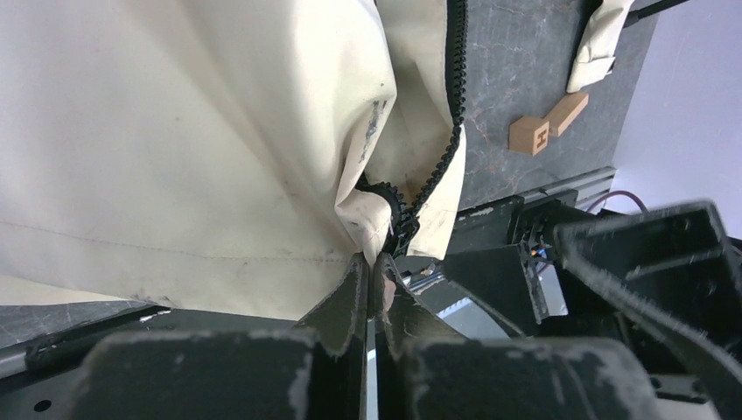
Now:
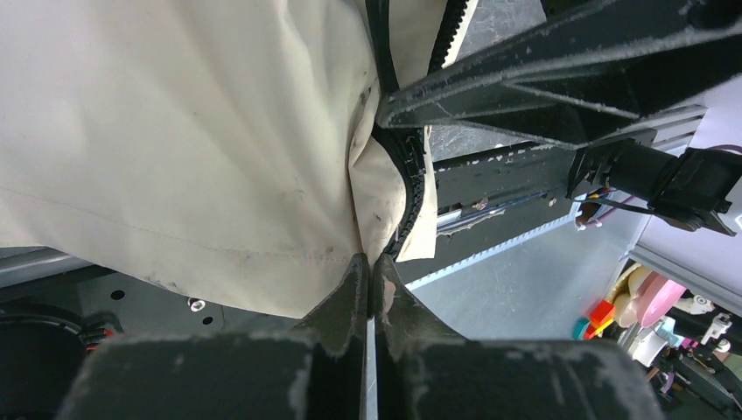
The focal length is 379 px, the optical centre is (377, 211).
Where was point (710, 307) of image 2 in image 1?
hidden
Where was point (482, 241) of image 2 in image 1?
[433, 304]
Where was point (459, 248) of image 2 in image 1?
hidden
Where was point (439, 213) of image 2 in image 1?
hidden
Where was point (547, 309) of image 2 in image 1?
hidden
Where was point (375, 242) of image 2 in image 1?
moved
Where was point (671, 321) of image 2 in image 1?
hidden
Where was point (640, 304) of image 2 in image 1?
hidden
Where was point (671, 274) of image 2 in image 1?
hidden
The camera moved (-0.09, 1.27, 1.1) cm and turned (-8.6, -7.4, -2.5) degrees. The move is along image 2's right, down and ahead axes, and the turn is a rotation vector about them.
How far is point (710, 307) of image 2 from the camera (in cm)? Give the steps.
In image 1: hidden, so can't triangulate
Depth by eye ≈ 108.2 cm
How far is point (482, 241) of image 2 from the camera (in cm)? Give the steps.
In image 1: (433, 304)
Lens distortion: small
Corrected for the turn = (433, 304) rotated by (8.6, 7.4, 2.5) degrees = (479, 250)
Shift in y = 250 - 241 = 9 px, too small to triangulate
Depth by eye ≈ 40.6 cm
